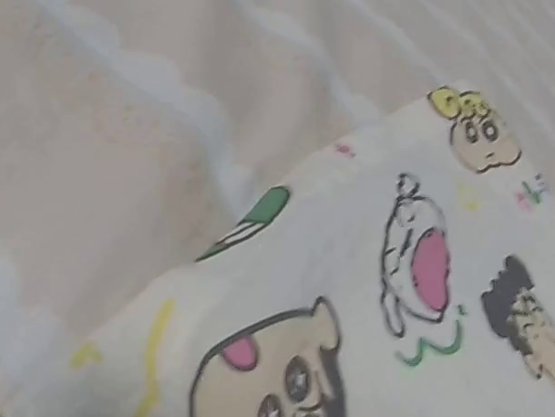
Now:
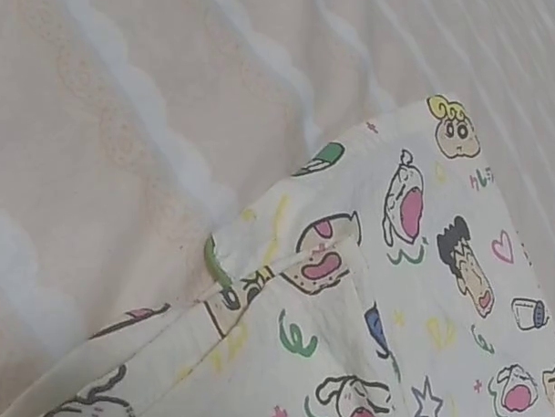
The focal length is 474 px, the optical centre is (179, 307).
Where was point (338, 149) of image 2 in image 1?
[282, 196]
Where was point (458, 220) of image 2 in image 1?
[511, 262]
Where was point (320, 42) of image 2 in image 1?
[242, 46]
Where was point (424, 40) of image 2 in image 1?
[411, 26]
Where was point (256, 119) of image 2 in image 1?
[120, 179]
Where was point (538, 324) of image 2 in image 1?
out of view
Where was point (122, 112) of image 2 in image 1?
out of view
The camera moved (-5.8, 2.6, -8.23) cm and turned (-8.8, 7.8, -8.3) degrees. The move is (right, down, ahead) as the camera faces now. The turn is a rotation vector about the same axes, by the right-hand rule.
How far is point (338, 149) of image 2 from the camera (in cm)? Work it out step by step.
Same point in image 1: (282, 196)
Lens distortion: too large to triangulate
Depth ≈ 21.2 cm
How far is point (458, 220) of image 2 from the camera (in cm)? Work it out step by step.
Same point in image 1: (511, 262)
Lens distortion: too large to triangulate
Depth ≈ 25.6 cm
